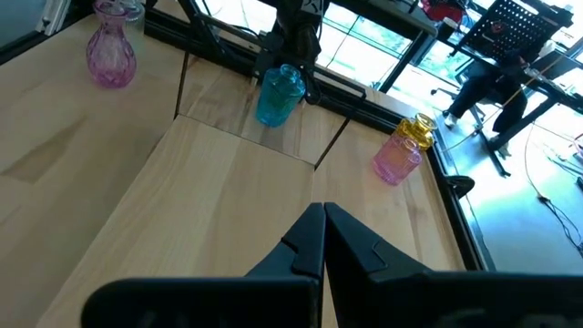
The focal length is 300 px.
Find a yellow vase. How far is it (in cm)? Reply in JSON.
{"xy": [415, 128], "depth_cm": 55.9}
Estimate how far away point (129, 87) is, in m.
0.443
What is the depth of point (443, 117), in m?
3.189
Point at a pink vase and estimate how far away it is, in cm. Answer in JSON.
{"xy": [397, 158], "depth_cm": 52.8}
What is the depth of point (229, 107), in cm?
50.7
